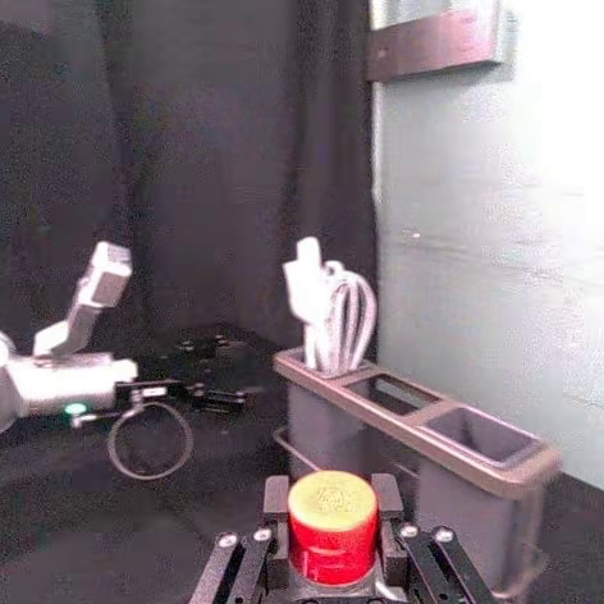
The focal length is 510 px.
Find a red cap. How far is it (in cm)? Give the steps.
Position in the image: (332, 504)
Edges: (332, 471), (332, 584)
Size in the image = 584 - 471 = 113 px
True size ≈ 2.7 cm
Distance = focal length · true size / size in the image = 510 · 2.7 / 113 = 12.2 cm
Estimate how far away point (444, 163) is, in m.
0.91
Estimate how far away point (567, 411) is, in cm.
82.8
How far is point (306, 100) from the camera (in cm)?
96.3
